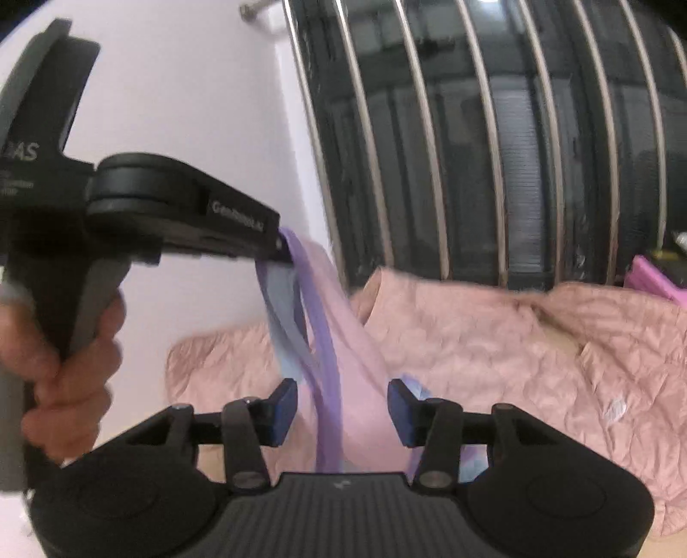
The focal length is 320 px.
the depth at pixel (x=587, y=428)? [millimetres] Depth: 316 mm.
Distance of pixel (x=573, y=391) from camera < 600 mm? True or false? true
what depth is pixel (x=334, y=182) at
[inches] Maybe 30.1 in.
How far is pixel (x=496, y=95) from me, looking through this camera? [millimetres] The camera is 537 mm from pixel (x=496, y=95).
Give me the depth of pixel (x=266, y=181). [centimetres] Approximately 74.0 cm.
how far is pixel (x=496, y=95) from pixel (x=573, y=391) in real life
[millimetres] That's roughly 622 mm.
